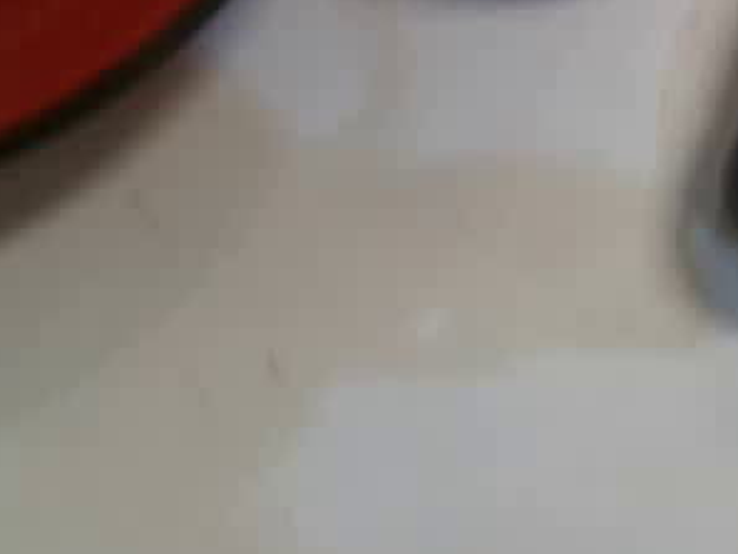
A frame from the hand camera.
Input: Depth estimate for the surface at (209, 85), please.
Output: approx. 0.30 meters
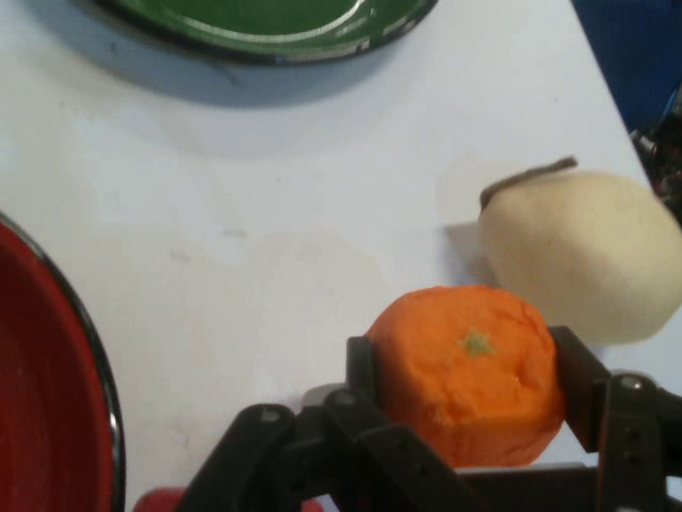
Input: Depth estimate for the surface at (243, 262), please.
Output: approx. 0.28 meters
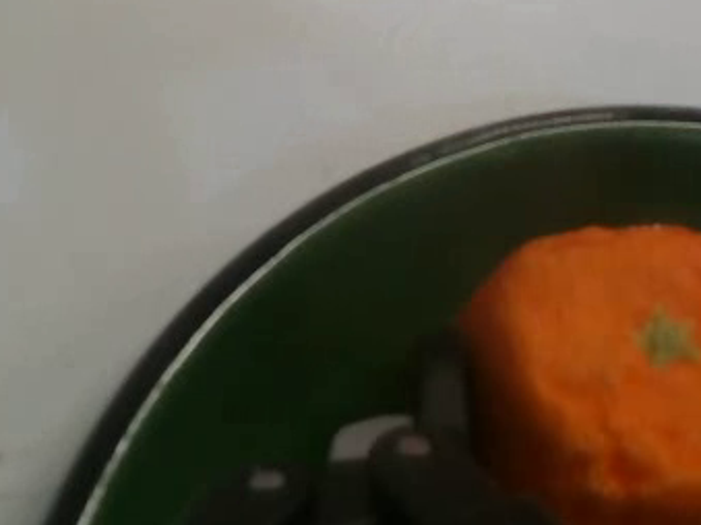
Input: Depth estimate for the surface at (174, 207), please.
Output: approx. 0.24 meters
